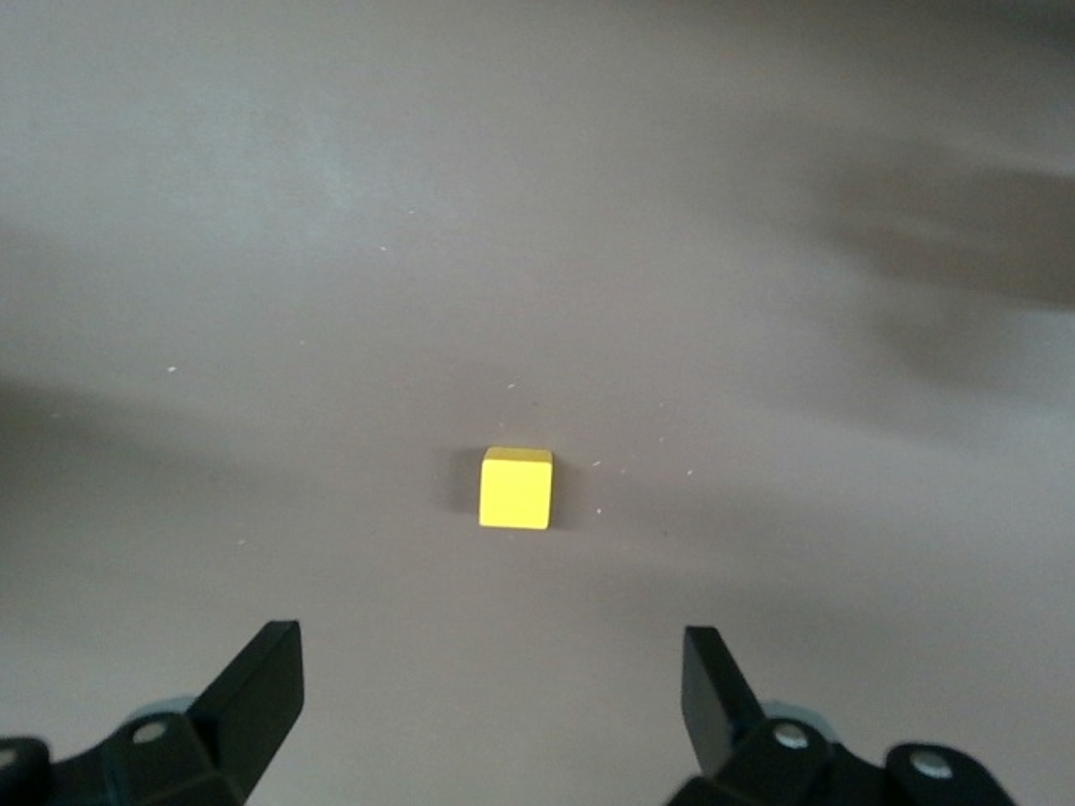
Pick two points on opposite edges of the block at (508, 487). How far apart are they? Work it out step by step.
Physical span ~ 5.0 cm
Edges: (480, 486), (551, 489)
Apparent span = sqrt((551 - 480)**2 + (489 - 486)**2) = 71 px
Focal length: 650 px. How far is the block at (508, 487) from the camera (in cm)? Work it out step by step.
Distance = focal length * physical span / apparent span = 650 * 5.0 / 71 = 45.8 cm
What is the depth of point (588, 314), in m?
0.493
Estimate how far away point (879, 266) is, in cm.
48.3
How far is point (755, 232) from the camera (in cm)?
48.2
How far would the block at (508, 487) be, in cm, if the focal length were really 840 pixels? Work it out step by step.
Distance = focal length * physical span / apparent span = 840 * 5.0 / 71 = 59.2 cm
